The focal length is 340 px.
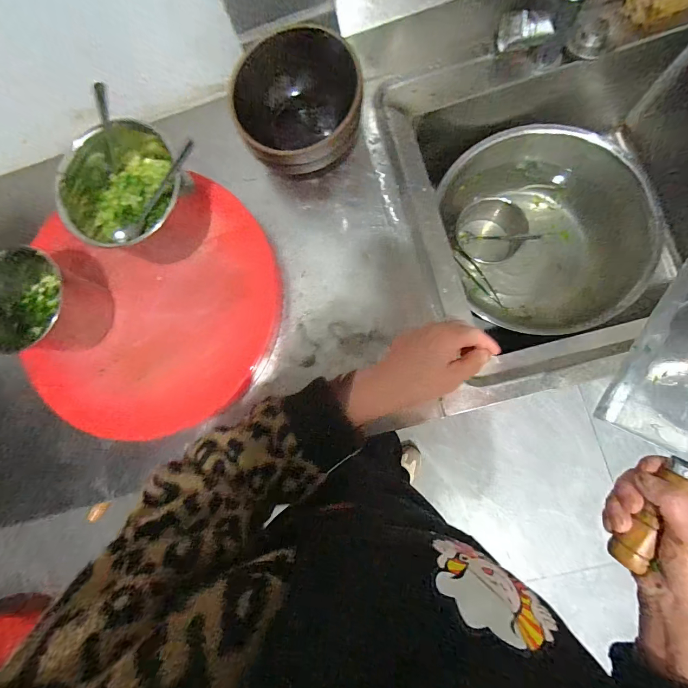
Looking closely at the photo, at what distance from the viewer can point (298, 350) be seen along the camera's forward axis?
1.700 ft

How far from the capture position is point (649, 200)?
610 mm

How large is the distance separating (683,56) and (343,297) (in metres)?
0.708

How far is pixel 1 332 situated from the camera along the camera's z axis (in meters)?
0.469

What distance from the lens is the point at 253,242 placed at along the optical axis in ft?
1.676

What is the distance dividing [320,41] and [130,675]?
2.065ft

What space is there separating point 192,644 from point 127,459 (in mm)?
479

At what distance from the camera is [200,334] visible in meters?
0.506

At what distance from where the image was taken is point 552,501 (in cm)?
106.9

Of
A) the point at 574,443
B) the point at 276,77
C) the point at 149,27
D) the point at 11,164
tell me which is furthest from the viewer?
the point at 574,443

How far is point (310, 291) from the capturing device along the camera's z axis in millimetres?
524

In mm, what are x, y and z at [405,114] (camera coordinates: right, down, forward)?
(100, -376, 560)

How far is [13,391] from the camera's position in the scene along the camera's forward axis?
2.219 feet

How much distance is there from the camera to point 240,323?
20.14 inches

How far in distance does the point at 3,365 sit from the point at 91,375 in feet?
1.004

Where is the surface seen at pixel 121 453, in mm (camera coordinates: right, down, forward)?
(-350, 172, 540)

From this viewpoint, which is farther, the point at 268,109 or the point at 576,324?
the point at 576,324

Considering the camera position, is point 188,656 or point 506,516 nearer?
point 188,656

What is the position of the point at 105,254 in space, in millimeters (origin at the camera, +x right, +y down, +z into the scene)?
(-344, -130, 495)

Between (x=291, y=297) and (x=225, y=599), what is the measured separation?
1.331 ft

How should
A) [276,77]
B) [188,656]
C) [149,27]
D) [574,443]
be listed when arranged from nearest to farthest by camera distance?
[188,656]
[276,77]
[149,27]
[574,443]

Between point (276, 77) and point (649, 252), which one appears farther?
point (649, 252)

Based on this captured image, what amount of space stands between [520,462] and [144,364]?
3.741ft
